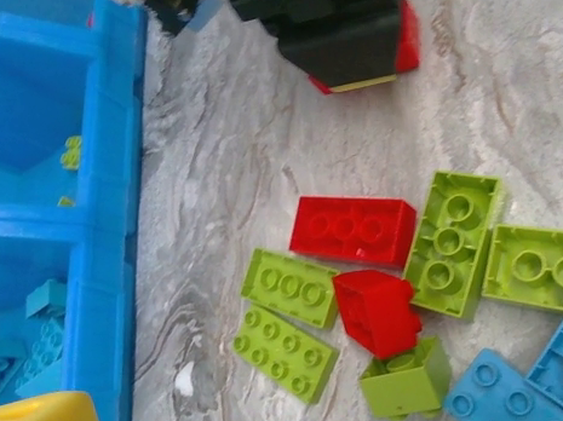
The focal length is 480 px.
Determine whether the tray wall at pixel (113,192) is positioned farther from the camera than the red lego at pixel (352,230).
Yes

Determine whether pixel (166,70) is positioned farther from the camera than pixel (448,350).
Yes

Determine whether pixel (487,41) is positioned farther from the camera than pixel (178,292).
No

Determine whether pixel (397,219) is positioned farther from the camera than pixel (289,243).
No

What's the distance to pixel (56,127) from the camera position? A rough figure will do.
0.47 metres

